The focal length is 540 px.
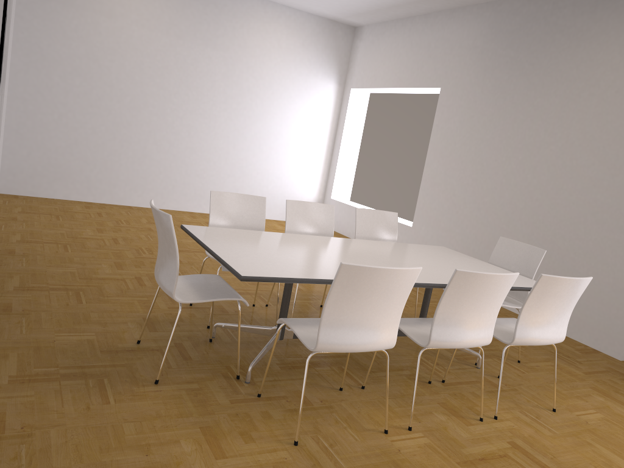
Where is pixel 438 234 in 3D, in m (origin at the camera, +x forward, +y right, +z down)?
(7.09, 1.66, 0.16)

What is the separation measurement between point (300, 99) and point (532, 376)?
6.31 metres

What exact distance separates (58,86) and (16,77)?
514 mm

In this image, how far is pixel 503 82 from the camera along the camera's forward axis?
634 centimetres

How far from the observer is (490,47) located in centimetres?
658

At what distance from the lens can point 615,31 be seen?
519 cm

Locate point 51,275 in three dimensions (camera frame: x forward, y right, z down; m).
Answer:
(4.41, -2.12, 0.43)

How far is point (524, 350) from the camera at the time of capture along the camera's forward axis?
4689mm

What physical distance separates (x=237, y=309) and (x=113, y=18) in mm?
5270

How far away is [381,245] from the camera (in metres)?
4.33

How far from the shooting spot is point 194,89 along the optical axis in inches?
327

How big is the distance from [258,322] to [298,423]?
1630 mm

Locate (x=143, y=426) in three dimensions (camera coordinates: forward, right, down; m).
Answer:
(2.53, -0.79, 0.95)

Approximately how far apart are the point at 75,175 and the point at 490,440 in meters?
6.78

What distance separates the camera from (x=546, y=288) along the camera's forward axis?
3.16 metres

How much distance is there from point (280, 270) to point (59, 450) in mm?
1308

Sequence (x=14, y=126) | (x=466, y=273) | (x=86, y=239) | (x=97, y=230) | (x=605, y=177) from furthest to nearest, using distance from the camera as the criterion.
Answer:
(x=14, y=126) > (x=97, y=230) > (x=86, y=239) > (x=605, y=177) > (x=466, y=273)

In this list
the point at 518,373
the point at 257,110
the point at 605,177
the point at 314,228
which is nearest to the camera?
the point at 518,373

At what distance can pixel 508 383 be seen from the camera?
3.86 metres

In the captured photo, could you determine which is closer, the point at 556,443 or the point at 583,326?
the point at 556,443

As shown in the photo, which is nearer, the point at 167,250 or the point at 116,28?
the point at 167,250

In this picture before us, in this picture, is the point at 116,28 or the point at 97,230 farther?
the point at 116,28

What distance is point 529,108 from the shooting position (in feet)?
19.6
